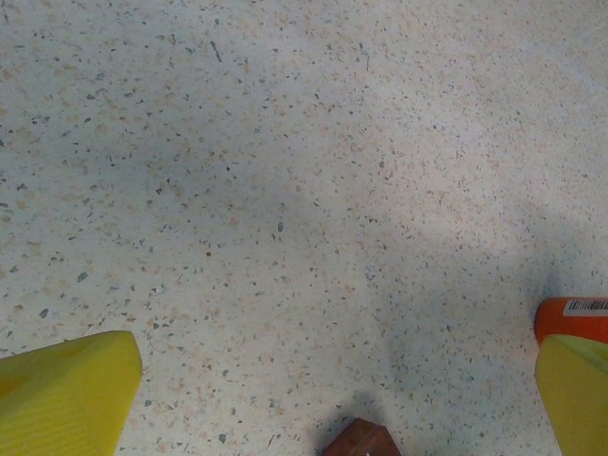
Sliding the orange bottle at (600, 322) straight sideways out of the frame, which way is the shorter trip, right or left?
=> Right
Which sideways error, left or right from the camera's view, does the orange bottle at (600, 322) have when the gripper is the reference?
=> Right
